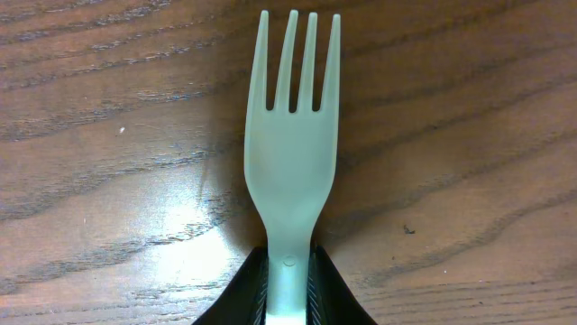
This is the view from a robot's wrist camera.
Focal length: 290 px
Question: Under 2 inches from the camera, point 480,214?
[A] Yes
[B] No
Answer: [B]

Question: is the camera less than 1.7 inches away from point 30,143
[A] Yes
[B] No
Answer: [B]

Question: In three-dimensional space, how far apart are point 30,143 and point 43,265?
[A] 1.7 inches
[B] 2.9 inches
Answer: [A]

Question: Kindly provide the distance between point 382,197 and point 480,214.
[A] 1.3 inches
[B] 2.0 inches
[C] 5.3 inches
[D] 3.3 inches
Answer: [A]

